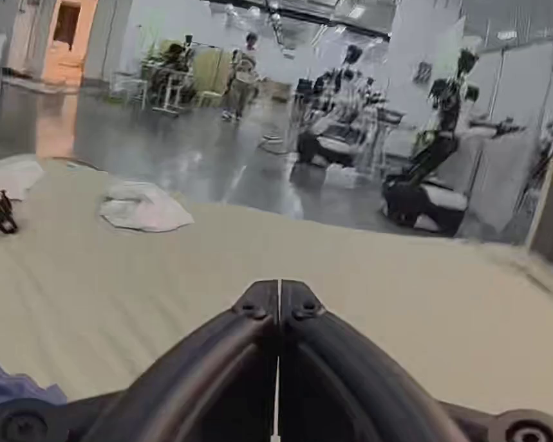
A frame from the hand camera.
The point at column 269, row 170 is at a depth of 3.83 m.
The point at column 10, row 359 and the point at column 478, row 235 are 3.28 m apart.
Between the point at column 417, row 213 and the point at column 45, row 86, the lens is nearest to the point at column 417, row 213.
